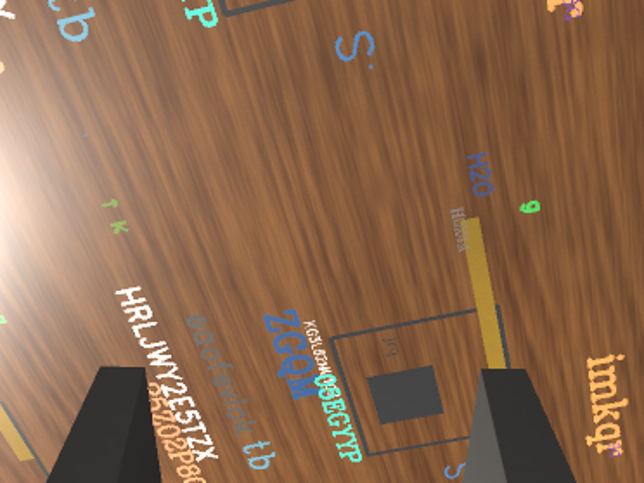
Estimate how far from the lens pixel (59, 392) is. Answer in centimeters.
In this image, the depth of pixel (59, 392) is roughly 32 centimeters.
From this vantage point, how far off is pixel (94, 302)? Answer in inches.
The range from the camera to pixel (94, 302) is 12 inches.
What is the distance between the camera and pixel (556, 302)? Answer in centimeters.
Relative to the camera, pixel (556, 302) sits at a depth of 30 centimeters.
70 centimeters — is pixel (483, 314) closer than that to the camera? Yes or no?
Yes
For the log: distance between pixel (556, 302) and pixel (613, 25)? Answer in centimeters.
The real-world distance between pixel (556, 302) and pixel (613, 25) is approximately 10 centimeters.
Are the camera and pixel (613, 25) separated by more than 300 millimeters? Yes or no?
No
